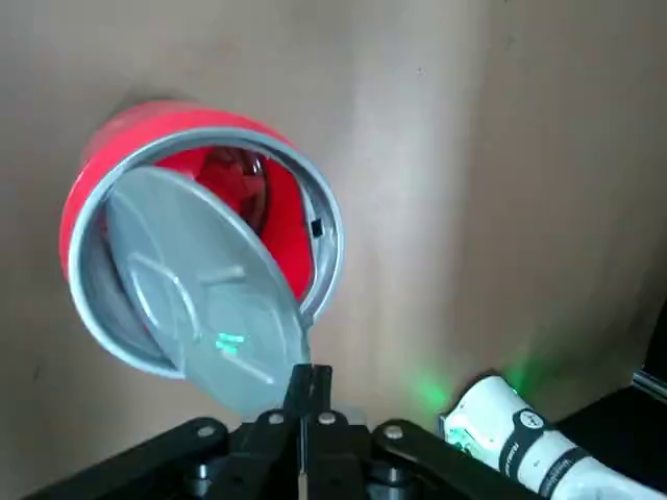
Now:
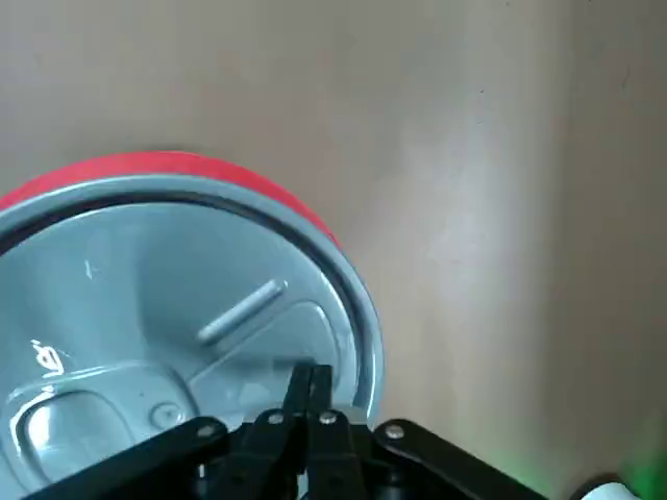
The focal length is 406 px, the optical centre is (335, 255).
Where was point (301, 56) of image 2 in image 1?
[282, 31]
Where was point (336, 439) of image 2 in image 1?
on the gripper
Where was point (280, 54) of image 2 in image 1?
[266, 28]
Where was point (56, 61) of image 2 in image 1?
[87, 20]
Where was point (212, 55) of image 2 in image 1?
[212, 24]
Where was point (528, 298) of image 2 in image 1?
[443, 234]
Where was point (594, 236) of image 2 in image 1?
[495, 190]
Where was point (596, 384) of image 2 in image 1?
[488, 303]
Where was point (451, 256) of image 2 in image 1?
[388, 198]
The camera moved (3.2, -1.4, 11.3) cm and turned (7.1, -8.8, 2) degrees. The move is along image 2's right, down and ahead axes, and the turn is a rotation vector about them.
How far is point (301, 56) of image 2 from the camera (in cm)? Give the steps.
In image 1: (282, 31)
Lens distortion: small
Corrected for the turn = (282, 31) rotated by (-7.1, 8.8, -2) degrees = (340, 95)
Disparity in x = 340 - 301 = 39 px
Pixels from centre = 340 - 335 = 5 px
Depth = (focal length * move right - pixels from centre * move ahead) / disparity = (406 * 3.2 - 5 * 11.3) / 39 = (1299.2 - 56.5) / 39 = 1242.7 / 39 = 31.9 cm
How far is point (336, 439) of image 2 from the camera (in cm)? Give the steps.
In image 1: it moves with the camera, so can't triangulate
Estimated depth ≈ 9.8 cm
